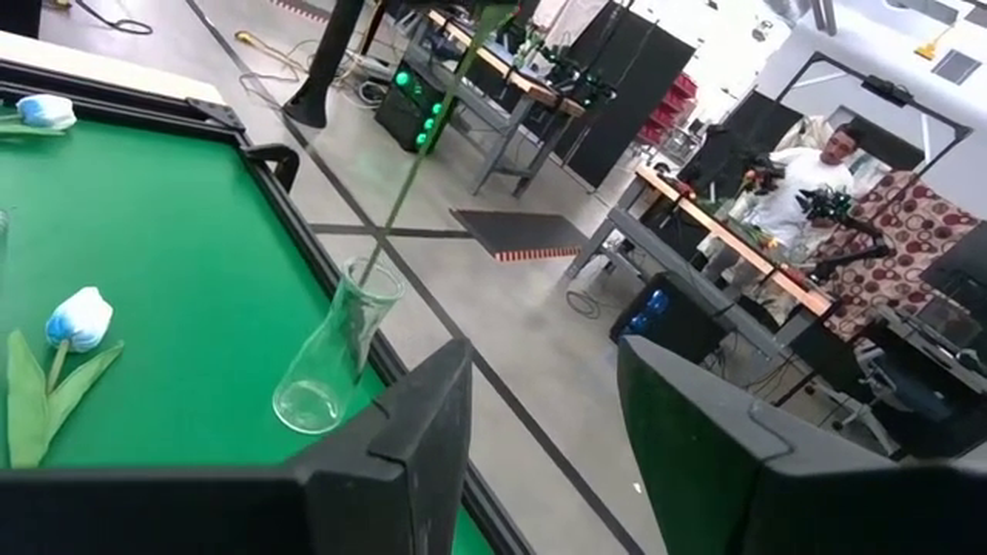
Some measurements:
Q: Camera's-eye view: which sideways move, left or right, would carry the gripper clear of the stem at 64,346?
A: Right
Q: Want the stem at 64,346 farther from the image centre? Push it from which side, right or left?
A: Right
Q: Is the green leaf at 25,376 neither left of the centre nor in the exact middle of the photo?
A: No
